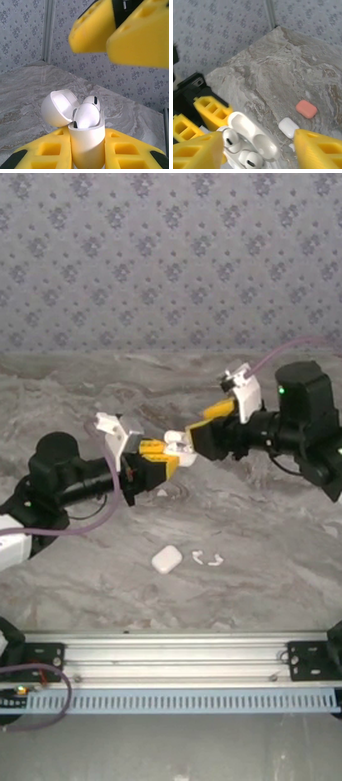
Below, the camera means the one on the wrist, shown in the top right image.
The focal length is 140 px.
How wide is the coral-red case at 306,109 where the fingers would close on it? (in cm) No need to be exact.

roughly 6 cm

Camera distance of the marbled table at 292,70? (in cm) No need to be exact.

It's 55 cm away.

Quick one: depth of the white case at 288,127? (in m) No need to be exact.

The depth is 0.39 m.

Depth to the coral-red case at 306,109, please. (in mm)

Approximately 414 mm.

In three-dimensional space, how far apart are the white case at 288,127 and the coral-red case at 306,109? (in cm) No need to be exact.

approx 8 cm

